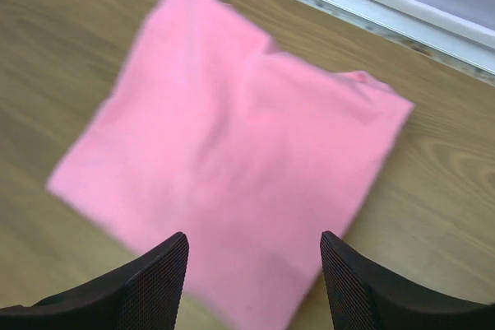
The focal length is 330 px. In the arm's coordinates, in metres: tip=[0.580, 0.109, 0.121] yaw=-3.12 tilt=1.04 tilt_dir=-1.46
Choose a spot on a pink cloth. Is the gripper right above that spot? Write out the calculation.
Pink cloth: at (224, 141)
Going straight down, the gripper lands at: (278, 243)
Error right in the picture ≈ -0.042 m
Error up in the picture ≈ 0.080 m
Picture right, in the arm's axes = (cos(yaw), sin(yaw)) = (cos(-3.12), sin(-3.12)) = (-1.000, -0.022)
Picture up, in the arm's axes = (-sin(yaw), cos(yaw)) = (0.022, -1.000)
Move = error right × picture right + error up × picture up = -0.042 × (-1.000, -0.022) + 0.080 × (0.022, -1.000) = (0.044, -0.079) m
Goal = tip + move = (0.580, 0.109) + (0.044, -0.079) = (0.624, 0.030) m
Distance to move = √(0.044² + (-0.079)²) = 0.090 m
Lined up (within 0.02 m)? 0.090 ≥ 0.02, so no
